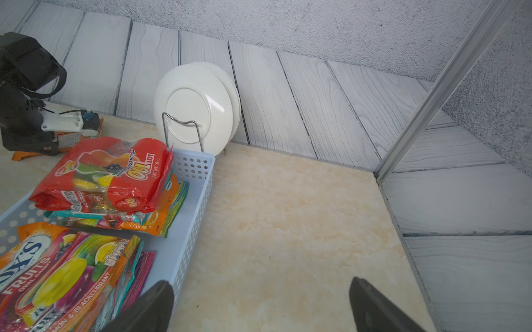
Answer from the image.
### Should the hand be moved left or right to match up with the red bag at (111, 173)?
From what I can see, left.

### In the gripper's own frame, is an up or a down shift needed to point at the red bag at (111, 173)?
Move the gripper down.

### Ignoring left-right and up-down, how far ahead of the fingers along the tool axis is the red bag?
Roughly 18.6 cm ahead of the tips.

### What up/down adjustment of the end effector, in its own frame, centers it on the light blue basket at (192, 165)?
Go 6.9 cm down.

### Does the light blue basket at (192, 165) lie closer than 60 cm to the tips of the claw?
Yep

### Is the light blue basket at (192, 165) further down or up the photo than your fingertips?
In the photo, the light blue basket at (192, 165) appears further up.

